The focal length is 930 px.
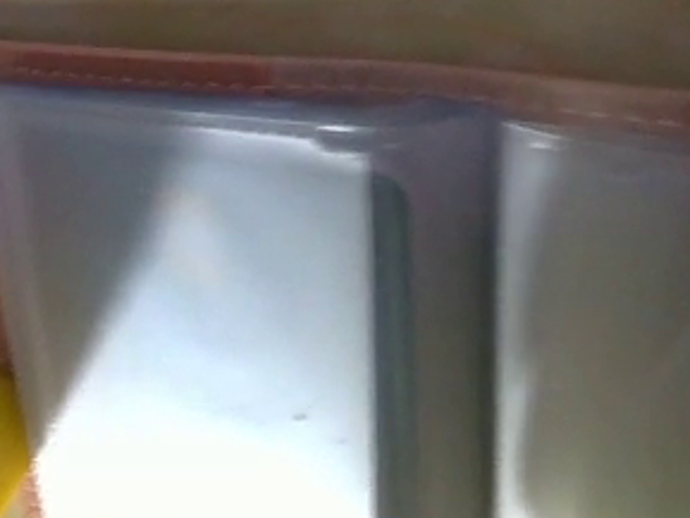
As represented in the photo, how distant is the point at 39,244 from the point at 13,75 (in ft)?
0.075

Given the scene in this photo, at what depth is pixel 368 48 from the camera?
0.094 meters

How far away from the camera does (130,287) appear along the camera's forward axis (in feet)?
0.375

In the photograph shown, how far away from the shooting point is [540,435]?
97 mm

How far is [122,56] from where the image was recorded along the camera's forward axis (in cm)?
11.0

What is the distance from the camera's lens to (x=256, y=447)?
11.1cm

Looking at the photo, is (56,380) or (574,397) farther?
(56,380)

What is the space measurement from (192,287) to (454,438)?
34 mm

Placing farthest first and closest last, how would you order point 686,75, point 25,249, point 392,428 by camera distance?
point 25,249, point 392,428, point 686,75

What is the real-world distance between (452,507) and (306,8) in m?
0.056

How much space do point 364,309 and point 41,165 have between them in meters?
0.049

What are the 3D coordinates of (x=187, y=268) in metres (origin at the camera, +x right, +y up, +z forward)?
(-0.018, -0.001, 0.107)

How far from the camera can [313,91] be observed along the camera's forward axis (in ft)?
0.323

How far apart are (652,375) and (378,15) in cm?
4.4

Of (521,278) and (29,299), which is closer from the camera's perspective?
(521,278)

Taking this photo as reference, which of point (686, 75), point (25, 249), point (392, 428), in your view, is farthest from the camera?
point (25, 249)

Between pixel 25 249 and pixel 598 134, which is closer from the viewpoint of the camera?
pixel 598 134

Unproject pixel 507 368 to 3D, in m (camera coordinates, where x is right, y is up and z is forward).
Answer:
(0.017, -0.011, 0.096)

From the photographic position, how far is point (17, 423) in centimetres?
13.9

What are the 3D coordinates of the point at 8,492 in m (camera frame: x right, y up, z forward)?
(-0.049, -0.034, 0.137)

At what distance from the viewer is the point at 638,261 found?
85mm

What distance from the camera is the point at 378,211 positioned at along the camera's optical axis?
0.090 metres

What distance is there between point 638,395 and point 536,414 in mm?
11
